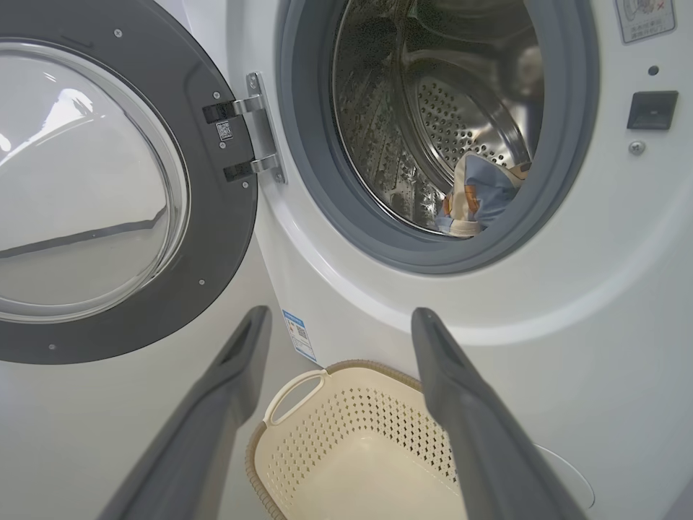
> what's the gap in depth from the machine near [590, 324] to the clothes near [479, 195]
My estimate is 10.4 centimeters.
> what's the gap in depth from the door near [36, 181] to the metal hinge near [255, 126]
My estimate is 11.3 centimeters.
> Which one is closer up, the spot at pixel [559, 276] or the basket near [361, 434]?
It looks like the spot at pixel [559, 276] is nearer.
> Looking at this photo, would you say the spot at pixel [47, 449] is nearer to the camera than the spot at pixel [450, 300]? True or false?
False.
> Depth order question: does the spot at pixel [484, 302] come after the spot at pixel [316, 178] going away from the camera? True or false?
False.
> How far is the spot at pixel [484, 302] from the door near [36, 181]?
I'd say 48.5 centimeters.
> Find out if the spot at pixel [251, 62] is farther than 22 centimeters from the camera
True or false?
True.
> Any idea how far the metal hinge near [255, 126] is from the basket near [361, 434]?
Estimated: 49.0 centimeters.
